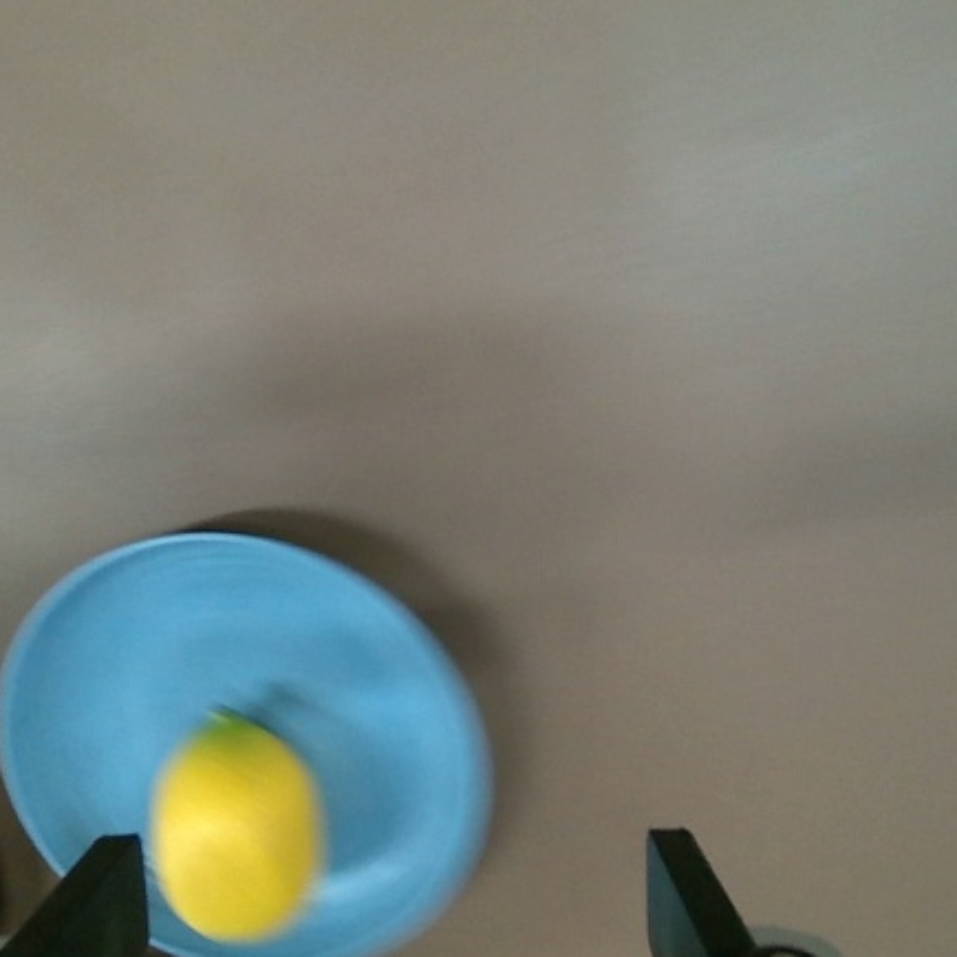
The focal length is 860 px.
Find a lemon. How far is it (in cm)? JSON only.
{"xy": [234, 828], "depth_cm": 30.2}
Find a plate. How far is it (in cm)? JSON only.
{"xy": [386, 664], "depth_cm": 33.4}
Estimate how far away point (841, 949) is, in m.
0.36
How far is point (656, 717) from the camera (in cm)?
34.3
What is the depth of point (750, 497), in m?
0.32
